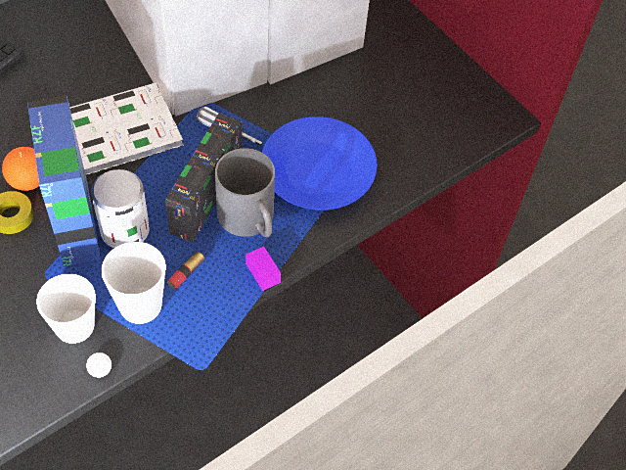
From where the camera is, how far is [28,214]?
150.0cm

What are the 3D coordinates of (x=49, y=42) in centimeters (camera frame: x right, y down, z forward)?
(-45.6, -33.3, 171.7)

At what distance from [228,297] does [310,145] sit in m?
0.309

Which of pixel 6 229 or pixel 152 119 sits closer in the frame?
pixel 6 229

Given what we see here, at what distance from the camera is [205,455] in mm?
2239

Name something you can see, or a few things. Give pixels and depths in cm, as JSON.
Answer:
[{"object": "cup", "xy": [135, 277], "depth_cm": 143.8}, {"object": "box", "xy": [64, 179], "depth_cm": 130.7}]

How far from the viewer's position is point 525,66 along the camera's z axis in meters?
1.636

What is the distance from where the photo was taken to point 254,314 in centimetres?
244.0

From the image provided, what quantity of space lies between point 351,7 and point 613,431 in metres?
1.254

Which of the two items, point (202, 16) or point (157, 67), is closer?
point (202, 16)

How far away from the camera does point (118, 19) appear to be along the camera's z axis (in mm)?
1734

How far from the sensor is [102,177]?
143.1 cm

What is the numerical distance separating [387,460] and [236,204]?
1.751ft

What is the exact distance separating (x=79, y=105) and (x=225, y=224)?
33.5 centimetres

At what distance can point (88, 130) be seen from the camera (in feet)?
5.233

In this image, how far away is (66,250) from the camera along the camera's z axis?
56.67 inches

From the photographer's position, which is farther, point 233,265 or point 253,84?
point 253,84

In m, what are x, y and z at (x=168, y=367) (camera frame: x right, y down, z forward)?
(-0.342, 0.314, 2.351)
